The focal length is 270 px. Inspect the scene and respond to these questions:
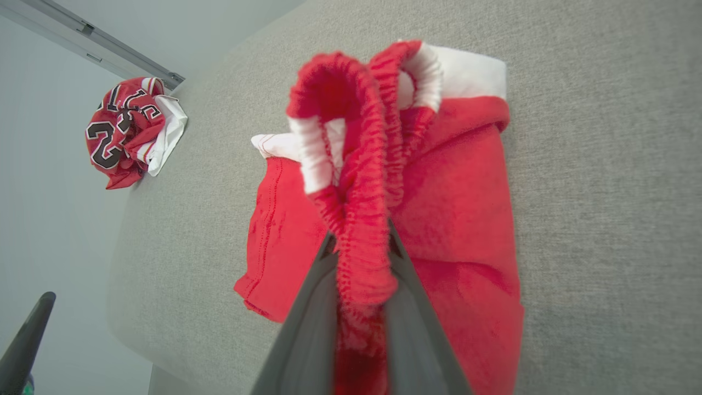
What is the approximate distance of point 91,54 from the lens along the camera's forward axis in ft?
2.520

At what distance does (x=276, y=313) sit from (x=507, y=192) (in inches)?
6.76

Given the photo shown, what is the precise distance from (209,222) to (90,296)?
2.329ft

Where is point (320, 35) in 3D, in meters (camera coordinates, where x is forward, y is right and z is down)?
(0.296, -0.032, -0.179)

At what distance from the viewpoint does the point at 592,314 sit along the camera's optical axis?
0.124 meters

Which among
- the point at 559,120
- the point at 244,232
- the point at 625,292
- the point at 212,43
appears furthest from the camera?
the point at 212,43

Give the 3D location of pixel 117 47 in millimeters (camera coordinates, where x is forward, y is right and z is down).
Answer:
(828, -744, -481)

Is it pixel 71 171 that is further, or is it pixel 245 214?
pixel 71 171

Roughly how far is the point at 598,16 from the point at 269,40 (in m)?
0.349

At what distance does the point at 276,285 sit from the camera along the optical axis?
20.2 centimetres

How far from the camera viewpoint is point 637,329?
114mm

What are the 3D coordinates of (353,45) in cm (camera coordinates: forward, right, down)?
(25.7, 0.4, -14.5)

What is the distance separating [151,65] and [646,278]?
1249mm

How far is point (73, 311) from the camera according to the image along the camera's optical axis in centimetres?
66.6

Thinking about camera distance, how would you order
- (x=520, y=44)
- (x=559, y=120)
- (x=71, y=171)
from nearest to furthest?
1. (x=559, y=120)
2. (x=520, y=44)
3. (x=71, y=171)

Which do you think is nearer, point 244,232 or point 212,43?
point 244,232

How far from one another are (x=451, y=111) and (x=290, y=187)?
0.135 meters

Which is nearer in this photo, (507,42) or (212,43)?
(507,42)

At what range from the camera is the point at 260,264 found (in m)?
0.218

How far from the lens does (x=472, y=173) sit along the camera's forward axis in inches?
5.45

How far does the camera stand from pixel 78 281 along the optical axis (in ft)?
2.238

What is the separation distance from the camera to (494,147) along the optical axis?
0.141 metres

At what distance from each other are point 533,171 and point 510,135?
0.086 ft
